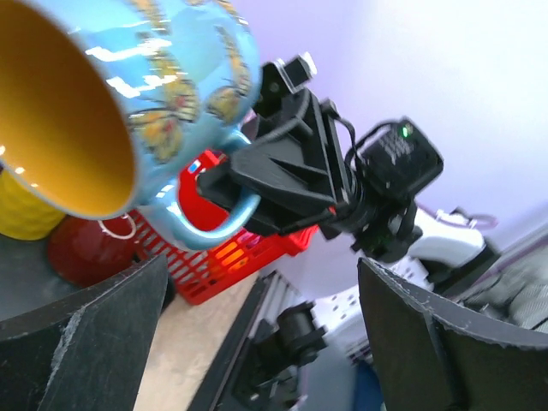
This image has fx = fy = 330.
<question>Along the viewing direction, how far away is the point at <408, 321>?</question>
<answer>9.1 centimeters</answer>
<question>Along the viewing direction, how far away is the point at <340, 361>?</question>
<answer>82.9 centimeters</answer>
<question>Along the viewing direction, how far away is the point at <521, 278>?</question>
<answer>70.4 centimeters</answer>
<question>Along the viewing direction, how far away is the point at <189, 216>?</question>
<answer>51.2 centimeters</answer>
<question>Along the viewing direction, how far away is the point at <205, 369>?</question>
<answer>51.7 centimeters</answer>
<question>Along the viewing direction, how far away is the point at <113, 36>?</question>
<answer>10.1 centimeters</answer>
